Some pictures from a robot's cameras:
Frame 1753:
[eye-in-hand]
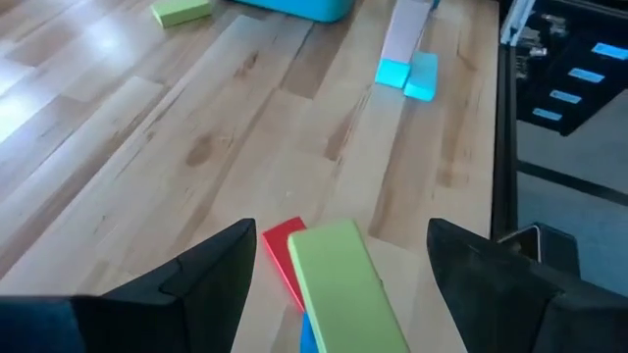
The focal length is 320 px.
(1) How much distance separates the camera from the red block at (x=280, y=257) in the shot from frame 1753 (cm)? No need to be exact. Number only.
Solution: 22
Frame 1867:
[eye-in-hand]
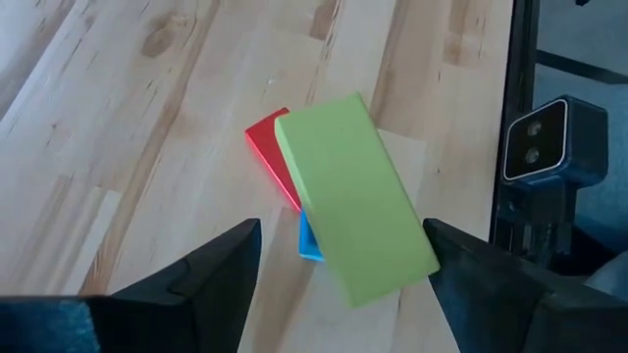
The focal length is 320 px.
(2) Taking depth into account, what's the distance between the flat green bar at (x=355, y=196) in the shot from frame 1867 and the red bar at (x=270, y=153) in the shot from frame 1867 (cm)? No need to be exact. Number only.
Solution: 11
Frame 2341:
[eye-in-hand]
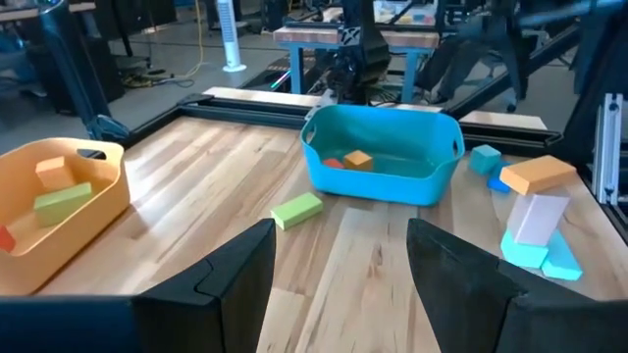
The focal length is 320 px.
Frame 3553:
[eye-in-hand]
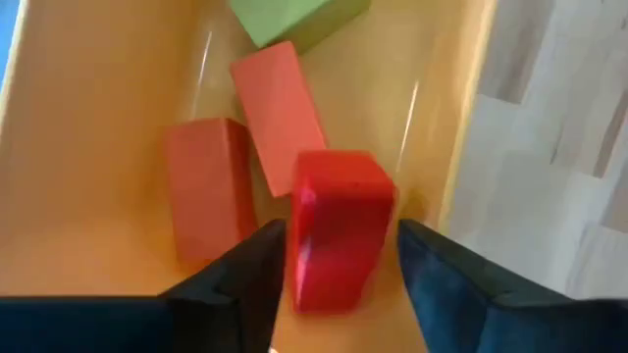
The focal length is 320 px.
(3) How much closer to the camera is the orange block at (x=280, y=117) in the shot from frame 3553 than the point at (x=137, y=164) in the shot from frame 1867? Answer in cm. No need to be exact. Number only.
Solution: 7
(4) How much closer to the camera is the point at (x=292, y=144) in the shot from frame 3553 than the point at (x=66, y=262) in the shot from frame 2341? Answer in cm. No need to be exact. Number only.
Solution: 22
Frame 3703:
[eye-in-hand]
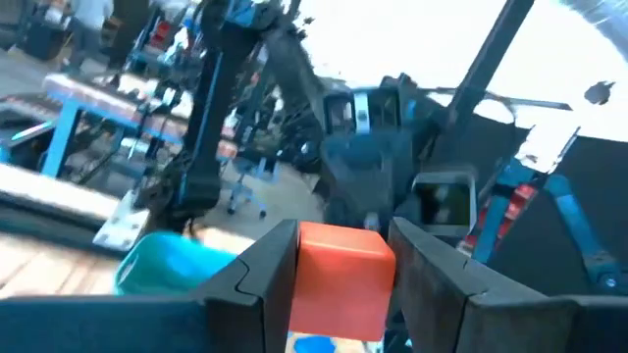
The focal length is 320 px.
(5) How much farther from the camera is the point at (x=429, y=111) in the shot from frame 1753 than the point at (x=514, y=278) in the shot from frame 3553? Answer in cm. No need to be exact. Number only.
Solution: 26
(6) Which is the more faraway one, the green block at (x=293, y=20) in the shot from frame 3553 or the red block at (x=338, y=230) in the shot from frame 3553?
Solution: green block
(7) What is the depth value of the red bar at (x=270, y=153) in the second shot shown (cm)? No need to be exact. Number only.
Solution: 19
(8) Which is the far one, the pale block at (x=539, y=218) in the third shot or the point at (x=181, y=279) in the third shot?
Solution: pale block at (x=539, y=218) in the third shot
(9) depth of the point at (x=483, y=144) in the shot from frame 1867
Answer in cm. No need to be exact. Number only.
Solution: 22
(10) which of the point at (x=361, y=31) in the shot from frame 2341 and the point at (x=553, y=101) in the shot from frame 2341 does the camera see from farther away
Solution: point at (x=553, y=101) in the shot from frame 2341
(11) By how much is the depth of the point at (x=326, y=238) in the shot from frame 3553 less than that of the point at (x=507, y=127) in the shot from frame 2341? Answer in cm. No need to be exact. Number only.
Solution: 47
